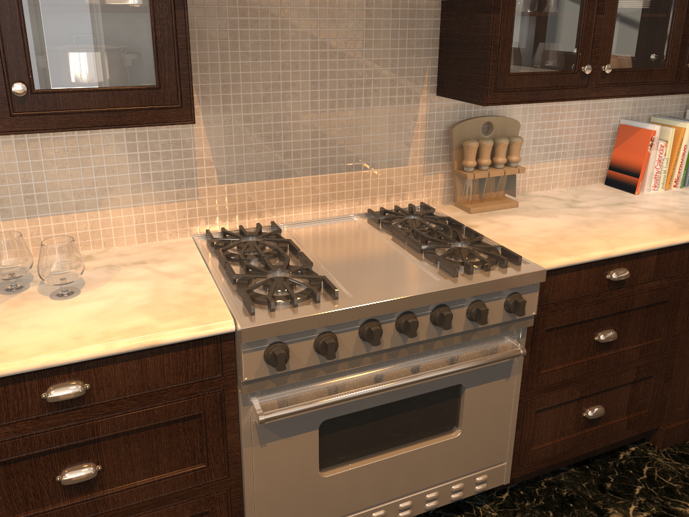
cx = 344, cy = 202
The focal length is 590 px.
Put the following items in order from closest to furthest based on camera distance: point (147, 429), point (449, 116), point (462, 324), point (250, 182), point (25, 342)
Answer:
point (25, 342)
point (147, 429)
point (462, 324)
point (250, 182)
point (449, 116)

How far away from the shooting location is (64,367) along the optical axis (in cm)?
133

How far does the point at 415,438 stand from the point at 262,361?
0.64 m

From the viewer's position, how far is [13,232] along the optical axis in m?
1.59

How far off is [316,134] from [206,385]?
3.07 feet

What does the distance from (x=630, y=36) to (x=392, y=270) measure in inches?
48.7

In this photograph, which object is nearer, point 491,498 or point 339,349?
point 339,349

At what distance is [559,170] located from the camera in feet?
8.36

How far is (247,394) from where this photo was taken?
1.51 m

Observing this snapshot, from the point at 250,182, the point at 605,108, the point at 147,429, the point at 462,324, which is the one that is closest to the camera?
the point at 147,429

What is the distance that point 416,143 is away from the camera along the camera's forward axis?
7.31 feet

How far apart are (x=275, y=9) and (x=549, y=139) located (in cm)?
128

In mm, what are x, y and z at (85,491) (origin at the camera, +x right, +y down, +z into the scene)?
(-628, 702, 1442)

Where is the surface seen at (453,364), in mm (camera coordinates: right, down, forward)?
(323, 482, 1767)

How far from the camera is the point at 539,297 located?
1.86 metres

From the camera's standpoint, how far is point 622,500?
209 cm

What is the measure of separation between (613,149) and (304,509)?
6.43 ft

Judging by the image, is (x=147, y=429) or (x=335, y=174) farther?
(x=335, y=174)

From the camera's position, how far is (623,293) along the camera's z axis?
201cm

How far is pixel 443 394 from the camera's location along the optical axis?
71.2 inches

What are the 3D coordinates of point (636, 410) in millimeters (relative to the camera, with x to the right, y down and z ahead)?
(1106, 789, 2248)

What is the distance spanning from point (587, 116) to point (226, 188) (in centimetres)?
156

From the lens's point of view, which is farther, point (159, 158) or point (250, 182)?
point (250, 182)
